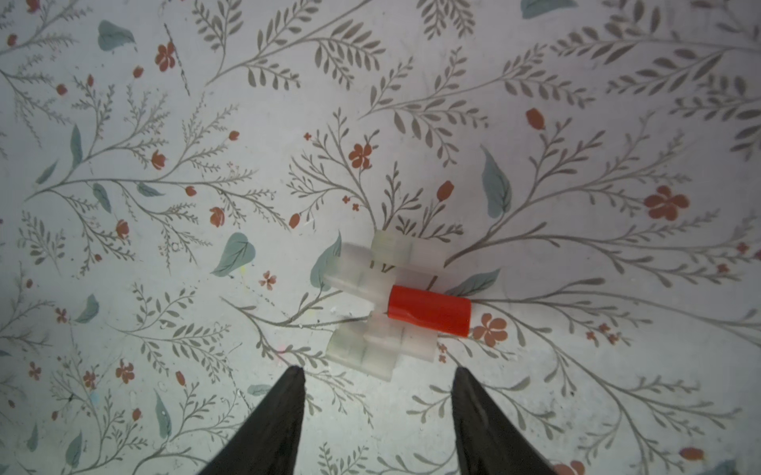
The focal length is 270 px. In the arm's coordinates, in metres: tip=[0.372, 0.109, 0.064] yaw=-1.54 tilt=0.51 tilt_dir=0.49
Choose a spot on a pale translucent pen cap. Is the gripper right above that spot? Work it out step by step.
Pale translucent pen cap: pixel (418, 254)
Where the gripper would land: (393, 339)
Gap right in the picture ≈ 0.012 m
Gap up in the picture ≈ 0.040 m
Picture right, in the arm's axes = (cos(yaw), sin(yaw)) = (cos(-1.54), sin(-1.54)) = (0.031, -1.000)
Picture up, in the arm's axes = (-sin(yaw), cos(yaw)) = (1.000, 0.031)
Move = gap right · picture right + gap up · picture up = 0.012 · (0.031, -1.000) + 0.040 · (1.000, 0.031) = (0.040, -0.011) m
Target = tip + move = (0.372, 0.109) + (0.040, -0.011) = (0.412, 0.098) m
Distance to move = √(0.040² + (-0.011)²) = 0.041 m
Lined up (within 0.02 m)? 0.041 ≥ 0.02, so no
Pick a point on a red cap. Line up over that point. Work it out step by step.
Red cap: pixel (440, 312)
Where the gripper would land: (393, 339)
Gap right in the picture ≈ 0.022 m
Gap up in the picture ≈ 0.015 m
Picture right, in the arm's axes = (cos(yaw), sin(yaw)) = (cos(-1.54), sin(-1.54)) = (0.031, -1.000)
Picture up, in the arm's axes = (-sin(yaw), cos(yaw)) = (1.000, 0.031)
Move = gap right · picture right + gap up · picture up = 0.022 · (0.031, -1.000) + 0.015 · (1.000, 0.031) = (0.016, -0.022) m
Target = tip + move = (0.372, 0.109) + (0.016, -0.022) = (0.388, 0.087) m
Distance to move = √(0.016² + (-0.022)²) = 0.027 m
Already lined up (within 0.02 m)? 0.027 ≥ 0.02, so no
